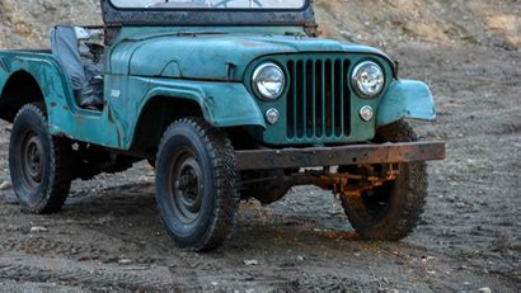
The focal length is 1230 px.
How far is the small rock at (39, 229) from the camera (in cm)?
833.6
